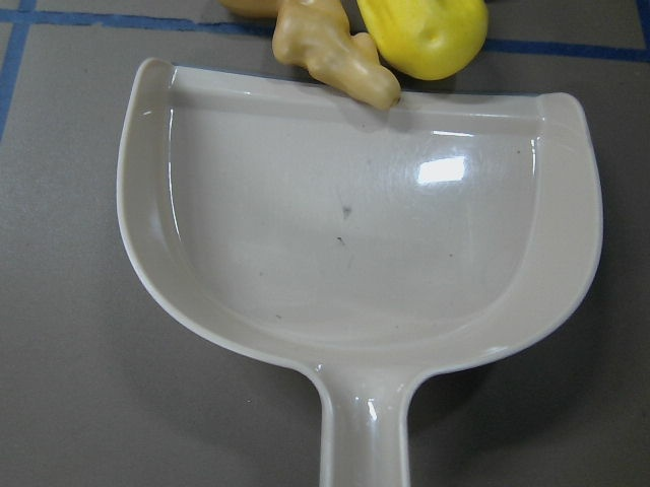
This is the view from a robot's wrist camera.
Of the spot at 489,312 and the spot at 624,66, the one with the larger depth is the spot at 624,66.
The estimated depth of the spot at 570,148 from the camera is 0.258 meters.
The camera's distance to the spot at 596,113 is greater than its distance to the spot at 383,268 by 0.039 meters.
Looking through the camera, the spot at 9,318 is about 0.235 meters away.
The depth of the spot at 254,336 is 0.219 meters.
